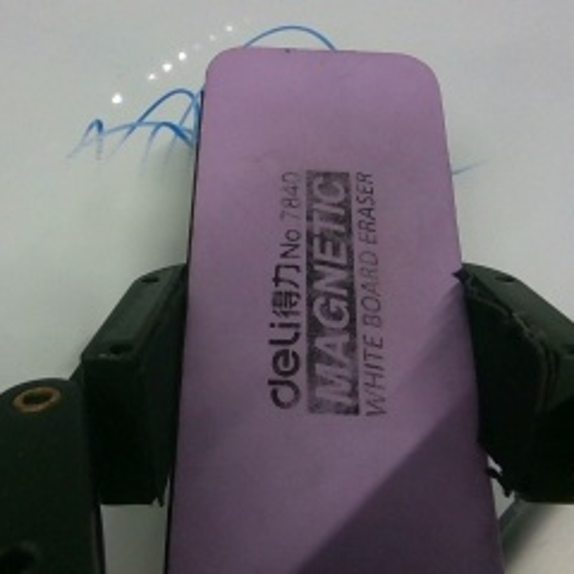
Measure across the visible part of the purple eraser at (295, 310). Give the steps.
True span ≈ 4.4 cm
Endpoints: (190, 310), (462, 310)
Span in the image = 462 − 190 = 272 px
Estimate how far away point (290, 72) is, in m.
0.101
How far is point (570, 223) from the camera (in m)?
0.131
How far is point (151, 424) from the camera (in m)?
0.070
